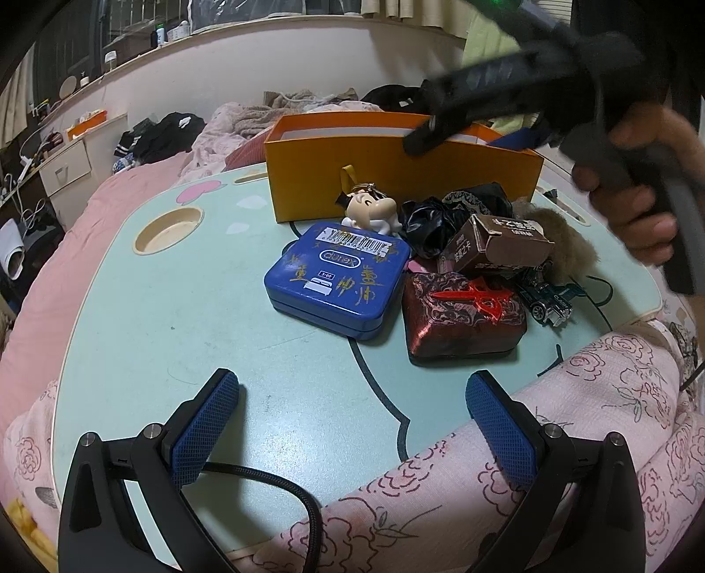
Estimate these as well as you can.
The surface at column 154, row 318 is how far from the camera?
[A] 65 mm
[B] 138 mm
B
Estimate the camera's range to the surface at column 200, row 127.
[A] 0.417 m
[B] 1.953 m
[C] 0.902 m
C
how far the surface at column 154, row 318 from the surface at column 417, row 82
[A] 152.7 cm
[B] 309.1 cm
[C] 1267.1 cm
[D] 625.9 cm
A
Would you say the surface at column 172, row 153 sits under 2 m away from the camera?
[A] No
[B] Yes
B
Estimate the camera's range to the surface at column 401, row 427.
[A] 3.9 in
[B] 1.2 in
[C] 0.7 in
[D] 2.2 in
A
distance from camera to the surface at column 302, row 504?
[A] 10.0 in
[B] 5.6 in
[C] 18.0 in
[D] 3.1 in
D
